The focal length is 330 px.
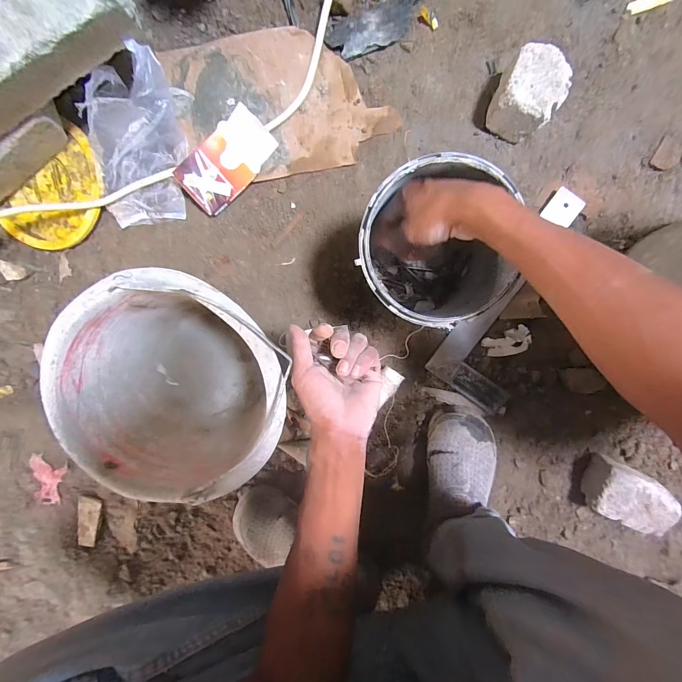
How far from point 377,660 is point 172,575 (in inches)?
16.07

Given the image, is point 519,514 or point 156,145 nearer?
point 156,145

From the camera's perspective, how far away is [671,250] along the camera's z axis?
0.37 metres

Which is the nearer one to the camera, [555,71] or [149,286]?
[149,286]

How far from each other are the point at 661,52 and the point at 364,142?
0.41 metres

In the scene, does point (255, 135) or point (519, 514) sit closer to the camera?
point (255, 135)

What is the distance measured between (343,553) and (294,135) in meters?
0.51

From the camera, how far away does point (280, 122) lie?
0.46 m

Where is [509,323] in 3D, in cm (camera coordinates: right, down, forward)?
(24.8, -2.6, 48.3)

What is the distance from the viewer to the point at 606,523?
52.2 centimetres

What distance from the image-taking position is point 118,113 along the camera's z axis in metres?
0.40

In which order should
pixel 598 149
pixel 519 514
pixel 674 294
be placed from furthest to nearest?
1. pixel 519 514
2. pixel 598 149
3. pixel 674 294

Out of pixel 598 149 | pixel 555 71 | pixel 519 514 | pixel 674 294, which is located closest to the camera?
pixel 674 294

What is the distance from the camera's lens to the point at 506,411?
0.49m

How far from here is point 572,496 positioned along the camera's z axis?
52.0 cm

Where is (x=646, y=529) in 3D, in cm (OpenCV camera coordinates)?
(44.5, 27.5, 47.9)

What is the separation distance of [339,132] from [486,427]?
468 mm

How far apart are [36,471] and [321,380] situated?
0.57 metres

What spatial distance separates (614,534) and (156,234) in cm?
84.9

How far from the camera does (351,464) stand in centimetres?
31.3

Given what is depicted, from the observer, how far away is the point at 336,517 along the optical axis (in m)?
0.30

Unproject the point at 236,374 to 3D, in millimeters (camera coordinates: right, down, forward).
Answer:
(-162, 51, 508)

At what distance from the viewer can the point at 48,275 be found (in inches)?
20.71
